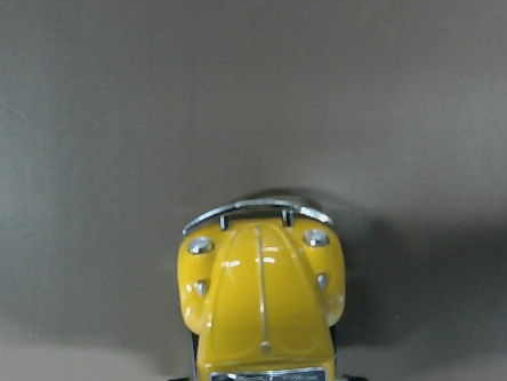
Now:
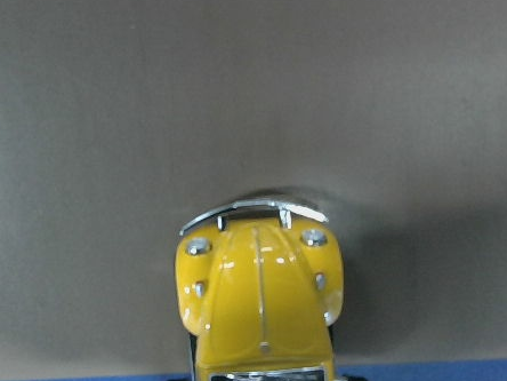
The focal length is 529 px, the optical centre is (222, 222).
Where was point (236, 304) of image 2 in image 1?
moved
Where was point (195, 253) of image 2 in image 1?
moved
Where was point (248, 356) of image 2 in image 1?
moved
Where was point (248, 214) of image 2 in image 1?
moved
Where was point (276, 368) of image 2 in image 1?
moved
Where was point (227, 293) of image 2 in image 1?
moved
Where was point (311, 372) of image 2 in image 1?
moved
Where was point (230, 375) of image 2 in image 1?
moved
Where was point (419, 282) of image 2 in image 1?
out of view
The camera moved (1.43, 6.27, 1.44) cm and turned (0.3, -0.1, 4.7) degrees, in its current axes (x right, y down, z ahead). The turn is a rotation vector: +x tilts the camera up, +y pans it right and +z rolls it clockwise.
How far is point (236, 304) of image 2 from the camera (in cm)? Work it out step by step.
Match in image 1: it moved, so can't triangulate
Depth by eye ≈ 13.6 cm
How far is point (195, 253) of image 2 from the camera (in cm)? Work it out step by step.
Match in image 1: it moved, so can't triangulate
Depth by eye ≈ 14.7 cm
